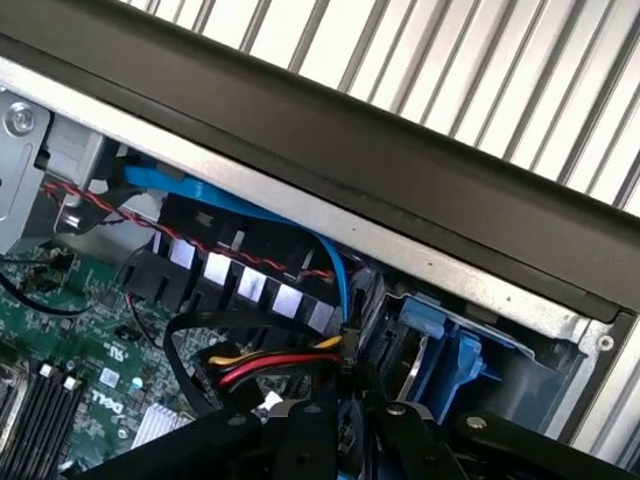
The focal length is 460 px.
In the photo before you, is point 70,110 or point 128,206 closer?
point 70,110

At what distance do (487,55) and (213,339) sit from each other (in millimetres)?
277

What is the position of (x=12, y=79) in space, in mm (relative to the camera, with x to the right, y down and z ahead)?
(-119, -62, 175)

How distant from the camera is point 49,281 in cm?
33.6

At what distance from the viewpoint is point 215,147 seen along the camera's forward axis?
165 mm

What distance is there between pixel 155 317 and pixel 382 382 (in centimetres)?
21.0

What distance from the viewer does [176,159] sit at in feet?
0.548

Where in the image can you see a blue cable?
(229,205)

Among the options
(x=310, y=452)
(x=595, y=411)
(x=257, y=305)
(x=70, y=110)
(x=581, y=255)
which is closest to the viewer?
(x=310, y=452)

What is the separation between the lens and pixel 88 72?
17.0 centimetres

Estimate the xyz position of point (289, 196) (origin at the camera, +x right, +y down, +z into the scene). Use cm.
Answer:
(-1.1, -1.5, 16.2)

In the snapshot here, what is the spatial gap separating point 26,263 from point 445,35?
33.1 cm

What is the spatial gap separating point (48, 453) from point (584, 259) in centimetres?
38.4

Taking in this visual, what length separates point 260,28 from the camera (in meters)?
0.338

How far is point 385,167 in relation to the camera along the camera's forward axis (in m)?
0.156

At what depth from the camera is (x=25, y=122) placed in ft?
0.813

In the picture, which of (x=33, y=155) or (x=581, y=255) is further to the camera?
(x=33, y=155)

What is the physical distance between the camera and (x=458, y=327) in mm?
198
